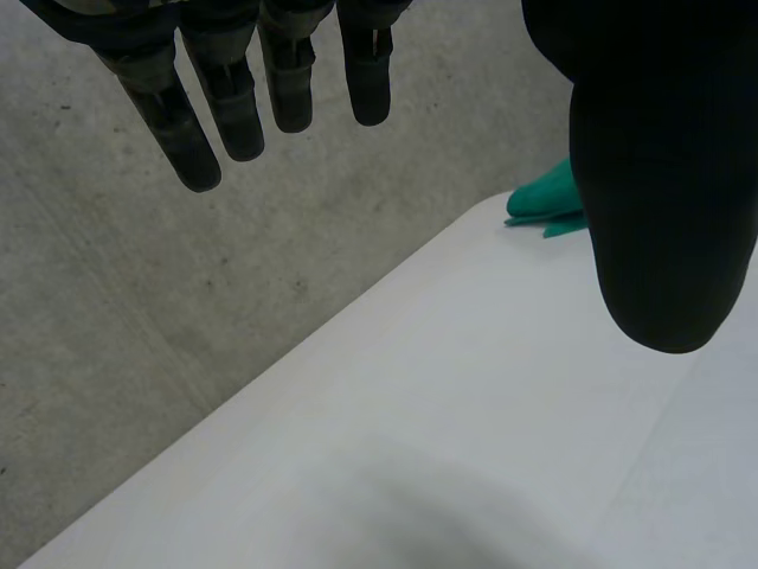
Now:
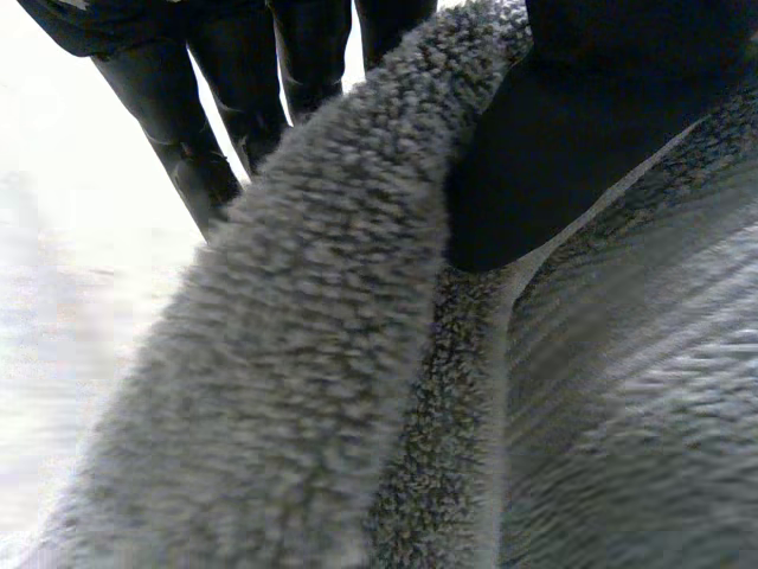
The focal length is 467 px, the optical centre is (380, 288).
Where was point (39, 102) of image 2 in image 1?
out of view
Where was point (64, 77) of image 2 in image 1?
out of view
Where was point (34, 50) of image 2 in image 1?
out of view
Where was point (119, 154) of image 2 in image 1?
out of view
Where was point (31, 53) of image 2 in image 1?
out of view
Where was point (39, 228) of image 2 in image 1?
out of view
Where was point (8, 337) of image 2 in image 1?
out of view
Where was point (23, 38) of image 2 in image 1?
out of view
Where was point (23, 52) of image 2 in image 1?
out of view
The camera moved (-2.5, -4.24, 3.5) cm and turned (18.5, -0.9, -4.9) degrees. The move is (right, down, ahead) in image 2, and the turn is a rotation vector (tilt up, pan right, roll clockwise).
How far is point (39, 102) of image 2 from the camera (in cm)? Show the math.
In image 1: out of view, so can't triangulate
Depth ≈ 58.4 cm
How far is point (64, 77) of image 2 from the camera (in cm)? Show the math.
In image 1: out of view, so can't triangulate
Depth ≈ 60.7 cm
